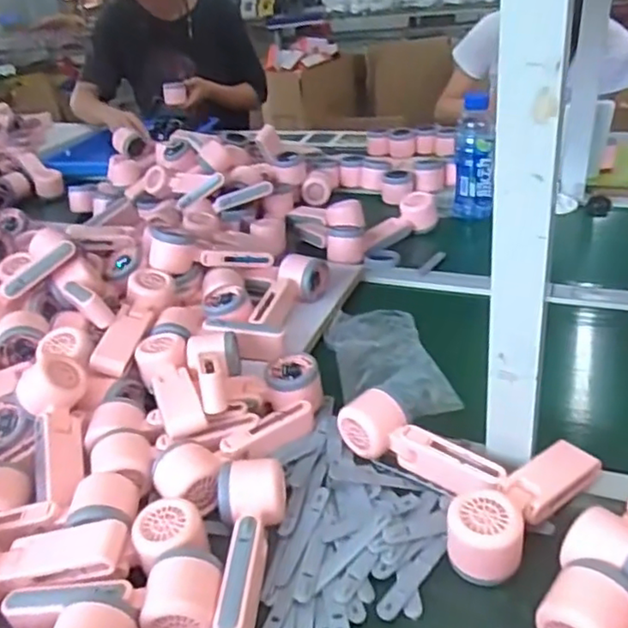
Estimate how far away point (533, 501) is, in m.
0.506
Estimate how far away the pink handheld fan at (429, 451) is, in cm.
59.2
